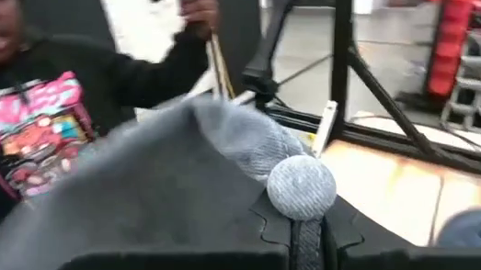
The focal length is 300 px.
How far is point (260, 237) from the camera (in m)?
0.062
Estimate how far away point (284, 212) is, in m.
0.073
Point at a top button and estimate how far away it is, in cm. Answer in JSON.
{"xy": [301, 186], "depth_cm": 7.6}
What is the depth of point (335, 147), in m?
0.776
